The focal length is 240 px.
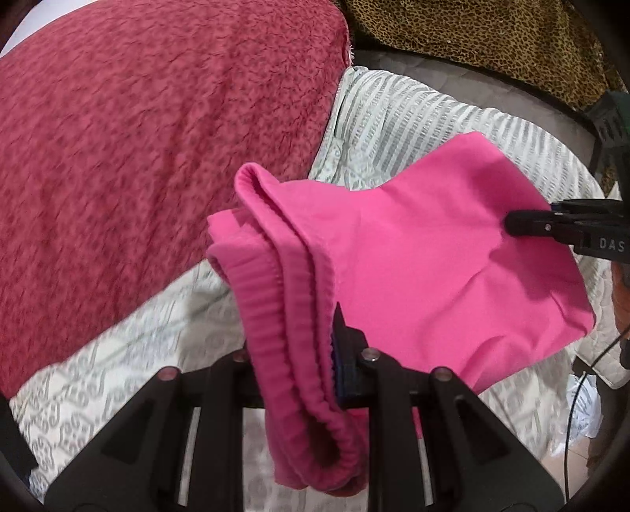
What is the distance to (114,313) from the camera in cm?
25.6

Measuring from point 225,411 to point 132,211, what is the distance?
279 millimetres

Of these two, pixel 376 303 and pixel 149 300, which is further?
pixel 149 300

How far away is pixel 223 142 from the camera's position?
0.955 feet

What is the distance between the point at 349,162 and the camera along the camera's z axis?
0.421 metres

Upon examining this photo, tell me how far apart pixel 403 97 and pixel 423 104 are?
0.043 meters

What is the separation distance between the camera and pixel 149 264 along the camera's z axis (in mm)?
279

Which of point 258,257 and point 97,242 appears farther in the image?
point 97,242

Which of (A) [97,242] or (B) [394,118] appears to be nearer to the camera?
(A) [97,242]

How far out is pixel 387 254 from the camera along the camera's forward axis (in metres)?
0.171

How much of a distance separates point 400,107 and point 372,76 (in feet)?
0.328

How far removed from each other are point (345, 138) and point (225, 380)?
1.444ft

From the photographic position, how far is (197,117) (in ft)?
0.817

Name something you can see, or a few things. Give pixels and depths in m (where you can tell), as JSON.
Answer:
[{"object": "cable", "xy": [570, 413]}, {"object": "leopard-print cloth", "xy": [491, 35]}, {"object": "pink pants", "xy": [414, 252], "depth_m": 0.173}]

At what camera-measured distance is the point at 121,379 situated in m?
0.206

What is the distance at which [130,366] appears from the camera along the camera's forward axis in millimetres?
221

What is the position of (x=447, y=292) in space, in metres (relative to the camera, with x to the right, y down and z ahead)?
(0.107, 0.032, 0.158)

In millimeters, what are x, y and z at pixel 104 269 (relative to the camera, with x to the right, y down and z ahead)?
(-257, 24, 229)
